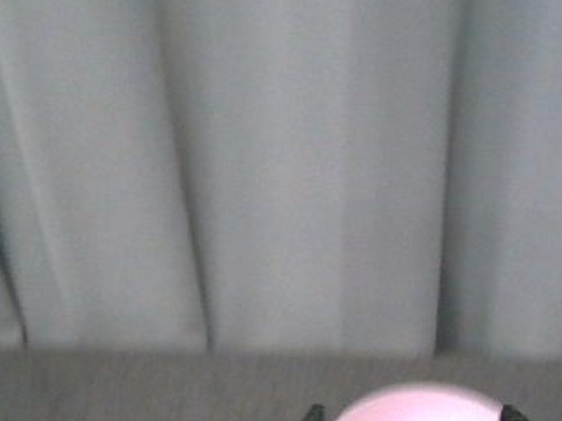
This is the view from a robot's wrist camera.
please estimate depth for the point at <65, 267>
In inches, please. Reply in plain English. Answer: The camera is separated from the point at <65, 267> by 18.9 inches.
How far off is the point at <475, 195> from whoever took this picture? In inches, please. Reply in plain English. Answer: The estimated depth of the point at <475, 195> from the camera is 18.1 inches.
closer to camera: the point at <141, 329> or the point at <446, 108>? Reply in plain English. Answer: Between the point at <446, 108> and the point at <141, 329>, the nearer to the camera turns out to be the point at <446, 108>.
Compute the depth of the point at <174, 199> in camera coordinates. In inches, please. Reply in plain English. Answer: The range from the camera to the point at <174, 199> is 18.0 inches.
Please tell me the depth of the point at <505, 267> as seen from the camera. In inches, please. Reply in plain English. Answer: Looking through the camera, the point at <505, 267> is about 18.6 inches away.
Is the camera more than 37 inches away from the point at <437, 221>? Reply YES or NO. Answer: NO.
